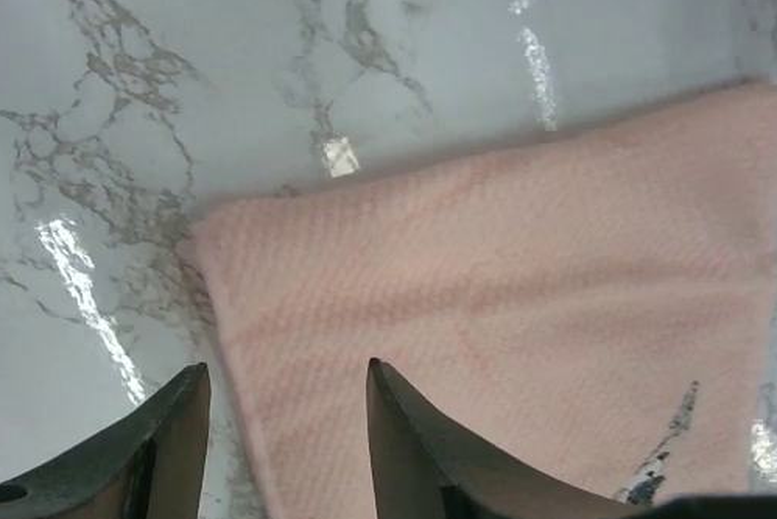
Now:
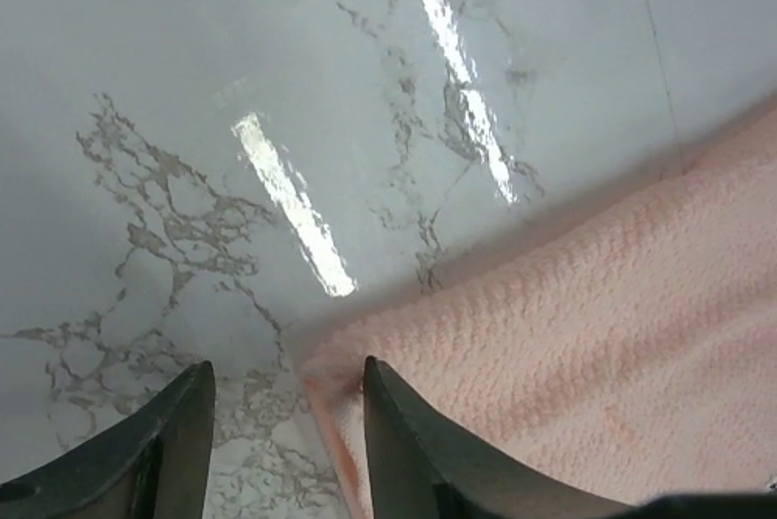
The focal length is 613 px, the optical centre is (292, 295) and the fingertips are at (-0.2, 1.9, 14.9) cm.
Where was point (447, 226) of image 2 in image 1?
[340, 116]
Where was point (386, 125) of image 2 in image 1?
[295, 23]
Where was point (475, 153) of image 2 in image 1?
[370, 62]
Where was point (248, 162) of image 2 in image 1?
[183, 27]
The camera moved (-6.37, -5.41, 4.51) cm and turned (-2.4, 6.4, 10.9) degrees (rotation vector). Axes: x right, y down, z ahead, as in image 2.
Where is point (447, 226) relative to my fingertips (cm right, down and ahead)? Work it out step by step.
Same point in image 1: (340, 116)
Lens distortion: small
Without the rotation = (340, 116) rotated by (2.4, -6.4, -10.9) degrees = (234, 88)
Parallax in x = 234 - 447 = -213 px
Pixels from centre = 234 - 292 = -58 px
Depth = (focal length * move right - pixels from centre * move ahead) / parallax = (613 * (-6.37) - (-58) * 4.51) / (-213) = (-3904.81 - (-261.58)) / (-213) = -3643.23 / (-213) = 17.1 cm
Right of the camera = (x - centre x) * depth / focal length = (447 - 292) * 17.1 / 613 = 4.3 cm
Down from the camera = (y - centre y) * depth / focal length = (226 - 295) * 17.1 / 613 = -1.9 cm
From the fingertips = (right, down, depth) - fingertips = (4.3, -1.9, 17.1) - (-0.2, 1.9, 14.9) = (4.5, -3.8, 2.2) cm
Between the fingers? no
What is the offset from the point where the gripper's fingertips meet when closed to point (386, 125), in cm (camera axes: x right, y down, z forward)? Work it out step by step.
Same point in image 1: (295, 23)
Lens distortion: small
Without the rotation = (295, 23) rotated by (2.4, -6.4, -10.9) degrees = (170, 0)
Parallax in x = 170 - 386 = -216 px
Pixels from centre = 170 - 292 = -122 px
Depth = (focal length * move right - pixels from centre * move ahead) / parallax = (613 * (-6.37) - (-122) * 4.51) / (-216) = (-3904.81 - (-550.22)) / (-216) = -3354.59 / (-216) = 15.5 cm
Right of the camera = (x - centre x) * depth / focal length = (386 - 292) * 15.5 / 613 = 2.4 cm
Down from the camera = (y - centre y) * depth / focal length = (125 - 295) * 15.5 / 613 = -4.3 cm
From the fingertips = (right, down, depth) - fingertips = (2.4, -4.3, 15.5) - (-0.2, 1.9, 14.9) = (2.6, -6.2, 0.6) cm
Between the fingers? no
